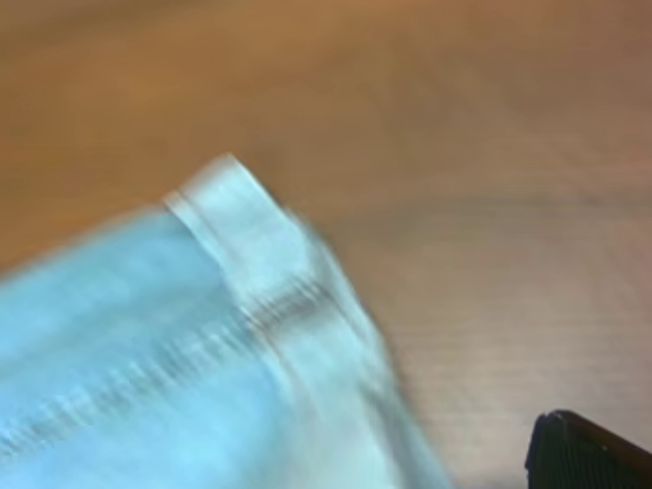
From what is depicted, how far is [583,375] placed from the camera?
0.686 ft

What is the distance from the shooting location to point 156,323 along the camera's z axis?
25.0cm

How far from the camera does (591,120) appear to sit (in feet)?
0.81

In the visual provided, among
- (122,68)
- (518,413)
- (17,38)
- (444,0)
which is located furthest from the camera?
(17,38)

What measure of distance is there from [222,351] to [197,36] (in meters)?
0.17

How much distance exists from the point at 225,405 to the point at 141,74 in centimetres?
18.4

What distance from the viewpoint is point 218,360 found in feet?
0.78

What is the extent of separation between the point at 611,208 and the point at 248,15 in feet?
0.64

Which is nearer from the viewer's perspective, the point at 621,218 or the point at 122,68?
the point at 621,218

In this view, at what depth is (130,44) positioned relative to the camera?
0.33 meters

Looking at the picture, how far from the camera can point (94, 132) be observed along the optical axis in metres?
0.30

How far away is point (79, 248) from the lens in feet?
0.90

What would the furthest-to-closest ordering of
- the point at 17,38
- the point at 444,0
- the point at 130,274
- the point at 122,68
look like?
the point at 17,38, the point at 122,68, the point at 444,0, the point at 130,274

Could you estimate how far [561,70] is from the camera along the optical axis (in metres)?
0.26

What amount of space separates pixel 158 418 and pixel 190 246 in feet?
0.24

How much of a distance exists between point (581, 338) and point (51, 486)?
0.20 meters

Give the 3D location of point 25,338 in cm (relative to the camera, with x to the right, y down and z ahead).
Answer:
(-13.7, 4.3, 26.1)

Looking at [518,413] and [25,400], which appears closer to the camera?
[518,413]

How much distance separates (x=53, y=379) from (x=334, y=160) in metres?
0.15

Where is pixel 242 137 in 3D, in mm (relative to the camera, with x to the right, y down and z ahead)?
(-40, -50, 280)

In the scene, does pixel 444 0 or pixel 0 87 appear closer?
pixel 444 0

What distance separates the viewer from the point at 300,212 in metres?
0.26

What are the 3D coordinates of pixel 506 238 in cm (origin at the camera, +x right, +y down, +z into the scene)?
(6.5, -0.2, 23.3)
